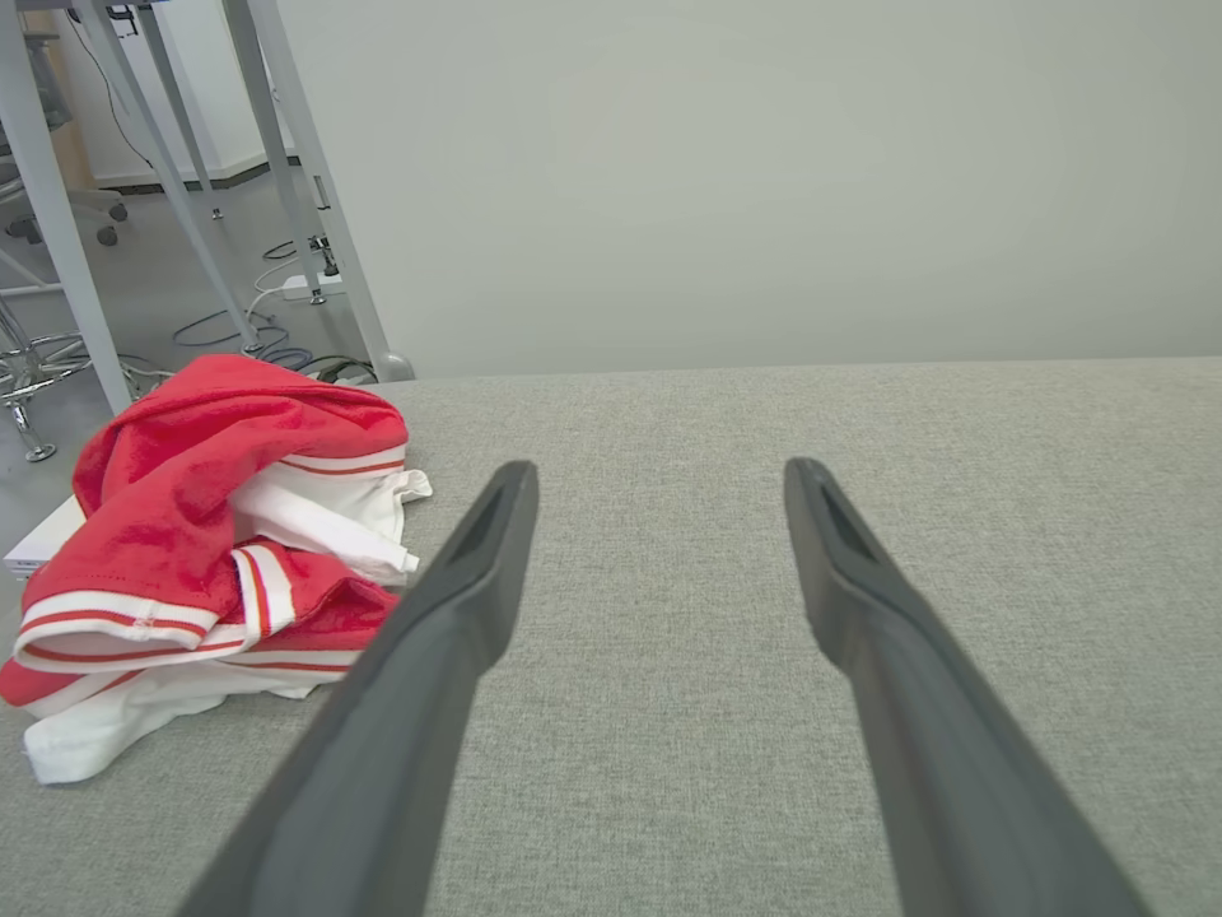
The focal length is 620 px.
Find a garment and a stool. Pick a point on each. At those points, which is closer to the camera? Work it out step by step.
Garment: at (210, 596), depth ≈ 23.4 cm
Stool: at (23, 364), depth ≈ 113.0 cm
Depths: 23.4 < 113.0
Answer: garment
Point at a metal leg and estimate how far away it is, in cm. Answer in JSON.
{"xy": [103, 40], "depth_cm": 104.1}
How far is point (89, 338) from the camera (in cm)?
92.3
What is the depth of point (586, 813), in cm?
21.2
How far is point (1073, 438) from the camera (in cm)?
35.2
